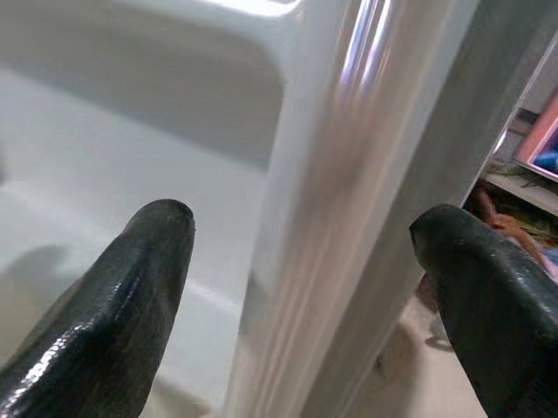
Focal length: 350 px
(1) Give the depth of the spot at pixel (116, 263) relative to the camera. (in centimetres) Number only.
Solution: 6.5
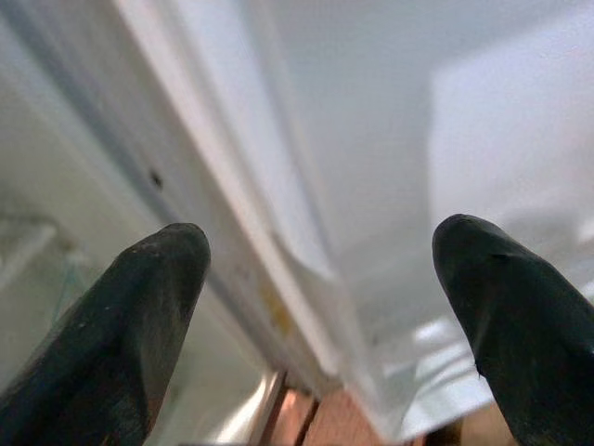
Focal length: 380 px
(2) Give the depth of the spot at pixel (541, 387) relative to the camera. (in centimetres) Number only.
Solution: 6.3
